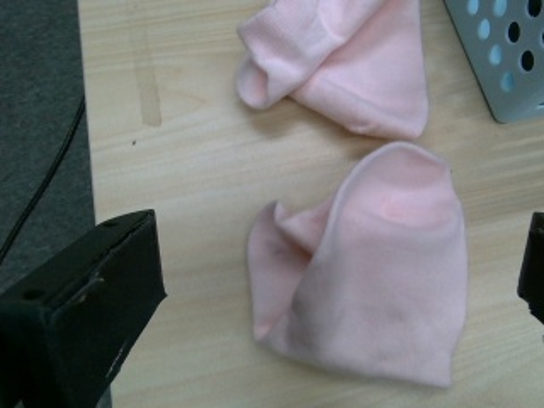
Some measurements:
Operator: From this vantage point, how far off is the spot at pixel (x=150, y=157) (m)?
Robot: 0.19 m or so.
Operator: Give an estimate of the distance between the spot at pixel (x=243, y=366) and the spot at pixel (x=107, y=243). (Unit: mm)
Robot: My estimate is 107 mm.
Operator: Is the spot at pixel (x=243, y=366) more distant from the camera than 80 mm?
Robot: Yep.
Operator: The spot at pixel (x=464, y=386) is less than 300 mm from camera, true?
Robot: Yep.
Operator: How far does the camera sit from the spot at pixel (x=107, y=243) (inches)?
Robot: Somewhere near 3 in.
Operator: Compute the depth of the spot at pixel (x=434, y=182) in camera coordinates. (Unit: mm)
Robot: The spot at pixel (x=434, y=182) sits about 166 mm away.
